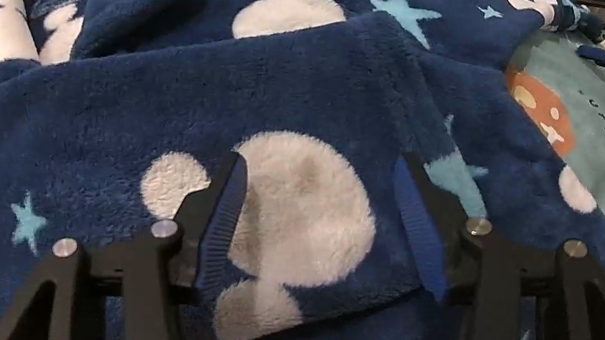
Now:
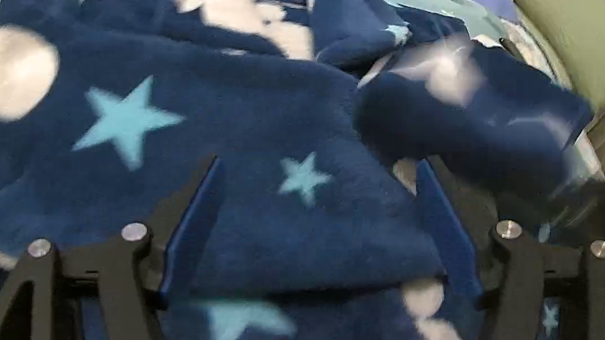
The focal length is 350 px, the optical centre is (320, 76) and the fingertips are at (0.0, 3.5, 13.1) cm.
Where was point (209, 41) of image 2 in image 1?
out of view
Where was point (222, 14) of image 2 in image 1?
out of view
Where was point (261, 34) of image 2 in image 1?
[8, 57]
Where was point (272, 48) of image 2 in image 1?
[18, 67]
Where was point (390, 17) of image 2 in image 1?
out of view
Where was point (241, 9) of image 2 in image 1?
out of view
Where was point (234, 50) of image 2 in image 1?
out of view
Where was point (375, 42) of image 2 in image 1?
out of view
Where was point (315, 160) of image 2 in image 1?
[32, 199]
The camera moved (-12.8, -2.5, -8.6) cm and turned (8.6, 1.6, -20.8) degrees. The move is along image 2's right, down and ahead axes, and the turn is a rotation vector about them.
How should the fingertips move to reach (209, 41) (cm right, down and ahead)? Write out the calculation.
In image 1: out of view, so can't triangulate
Depth by eye ≈ 20.9 cm
Right of the camera ≈ -6.9 cm
Down from the camera ≈ -2.2 cm
Offset = (right, down, depth) − fingertips = (-6.9, -2.2, 20.9) − (0.0, 3.5, 13.1) = (-6.9, -5.7, 7.8) cm
Between the fingers? no
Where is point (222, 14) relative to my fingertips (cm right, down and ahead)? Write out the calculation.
In image 1: out of view, so can't triangulate
Depth by eye ≈ 21.9 cm
Right of the camera ≈ -6.4 cm
Down from the camera ≈ -4.0 cm
Offset = (right, down, depth) − fingertips = (-6.4, -4.0, 21.9) − (0.0, 3.5, 13.1) = (-6.4, -7.5, 8.8) cm
Between the fingers? no
